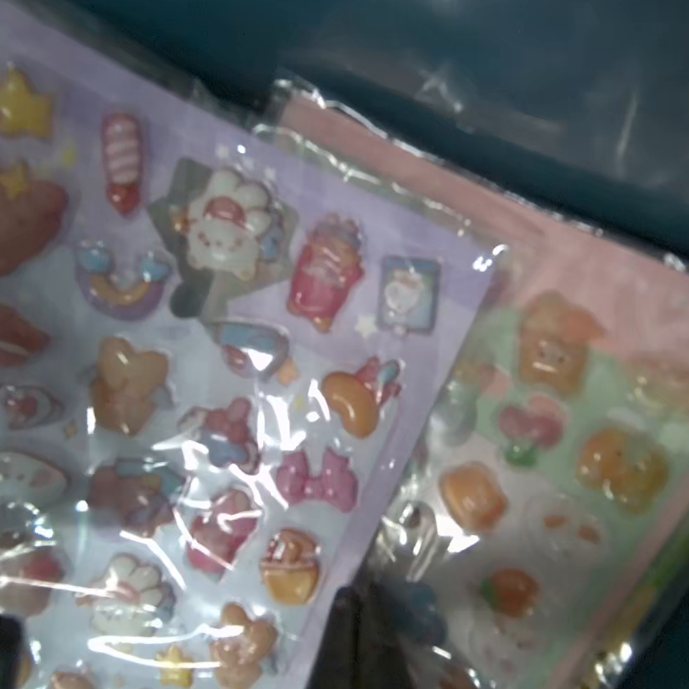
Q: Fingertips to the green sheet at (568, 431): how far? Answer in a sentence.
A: Right now, the green sheet at (568, 431) is 0.054 meters from the gripper tips.
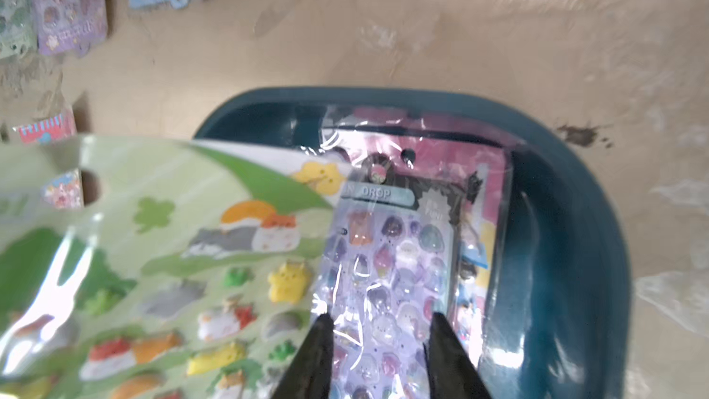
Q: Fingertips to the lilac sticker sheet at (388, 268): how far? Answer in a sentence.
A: Right now, the lilac sticker sheet at (388, 268) is 0.073 meters from the gripper tips.
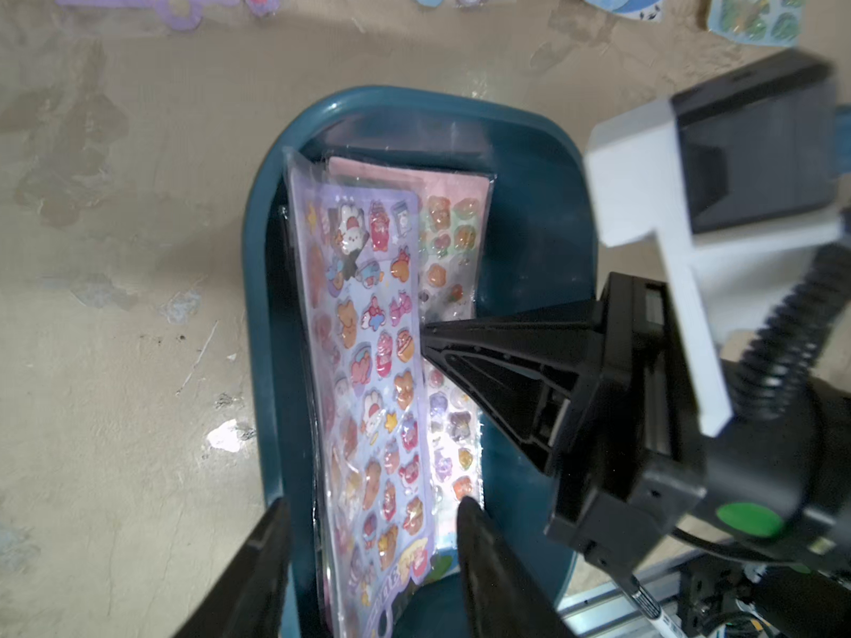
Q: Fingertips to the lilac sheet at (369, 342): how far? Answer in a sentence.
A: Right now, the lilac sheet at (369, 342) is 0.075 meters from the gripper tips.
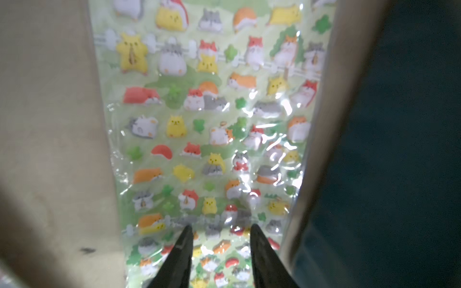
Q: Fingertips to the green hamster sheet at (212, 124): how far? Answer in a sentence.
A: Right now, the green hamster sheet at (212, 124) is 0.060 meters from the gripper tips.
